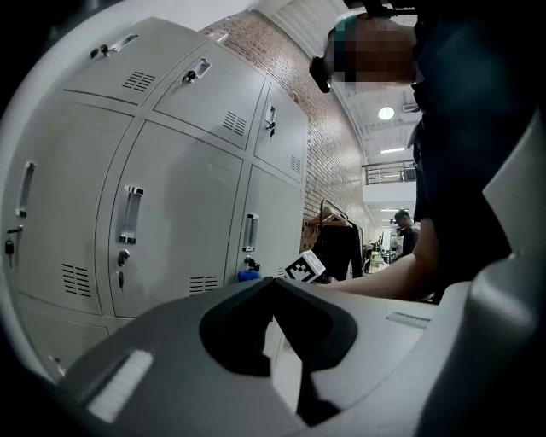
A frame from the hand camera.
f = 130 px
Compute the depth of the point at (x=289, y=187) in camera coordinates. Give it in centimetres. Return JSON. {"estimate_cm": 48.7}
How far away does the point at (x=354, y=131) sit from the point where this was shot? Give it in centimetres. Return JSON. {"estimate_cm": 370.0}
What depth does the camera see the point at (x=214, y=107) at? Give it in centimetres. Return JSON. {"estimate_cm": 27.0}
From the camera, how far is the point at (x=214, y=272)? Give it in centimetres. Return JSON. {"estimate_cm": 28.7}
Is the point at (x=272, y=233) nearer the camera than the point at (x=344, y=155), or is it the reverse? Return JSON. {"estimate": "point at (x=272, y=233)"}
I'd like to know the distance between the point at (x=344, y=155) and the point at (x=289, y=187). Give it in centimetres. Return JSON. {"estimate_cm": 278.8}
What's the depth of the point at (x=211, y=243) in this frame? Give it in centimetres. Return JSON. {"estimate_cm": 28.4}
